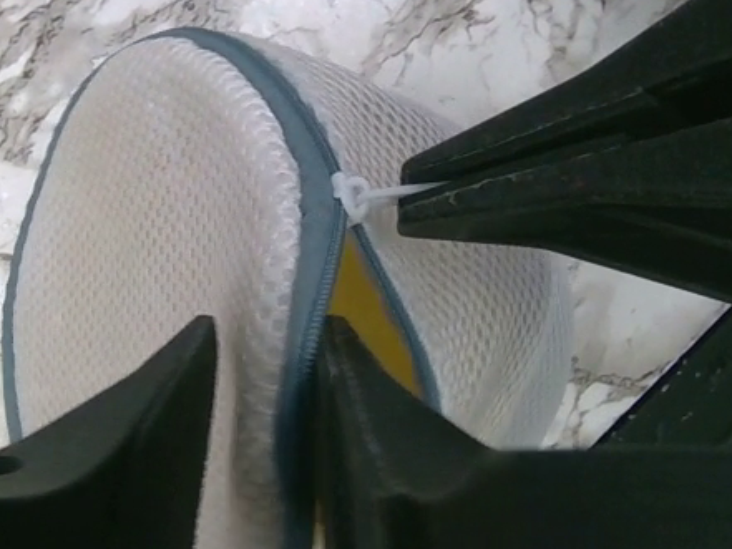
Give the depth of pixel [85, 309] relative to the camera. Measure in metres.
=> About 0.176 metres
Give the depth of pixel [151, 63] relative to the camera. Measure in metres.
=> About 0.166 metres
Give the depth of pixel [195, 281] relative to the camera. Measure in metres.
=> About 0.147 metres
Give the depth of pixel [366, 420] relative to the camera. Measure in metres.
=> About 0.089 metres
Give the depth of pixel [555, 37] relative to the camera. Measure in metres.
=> About 0.331 metres
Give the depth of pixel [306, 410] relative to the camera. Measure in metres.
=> About 0.130 metres
